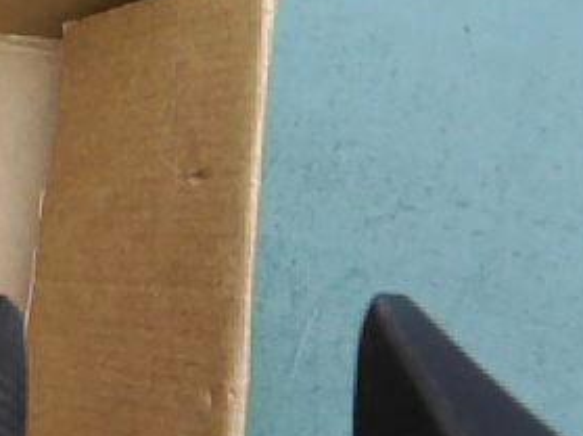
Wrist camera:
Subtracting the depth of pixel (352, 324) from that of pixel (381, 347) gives -11 inches.
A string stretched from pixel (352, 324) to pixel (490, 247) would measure 2 inches.
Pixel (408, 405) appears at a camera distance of 4 inches.
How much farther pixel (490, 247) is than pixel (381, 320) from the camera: 11 inches.
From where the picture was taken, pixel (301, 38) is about 16 inches away.
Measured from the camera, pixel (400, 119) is 16 inches away.
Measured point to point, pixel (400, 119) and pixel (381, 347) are 11 inches apart.
